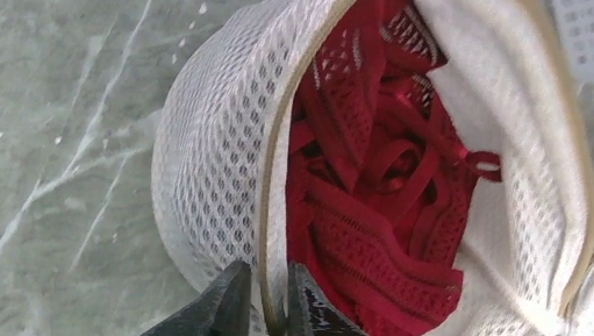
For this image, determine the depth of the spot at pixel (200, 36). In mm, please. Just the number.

255

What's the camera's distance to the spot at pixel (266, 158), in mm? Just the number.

131

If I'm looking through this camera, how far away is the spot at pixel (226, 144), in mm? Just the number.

147

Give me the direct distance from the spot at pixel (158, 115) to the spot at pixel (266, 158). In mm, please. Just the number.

129

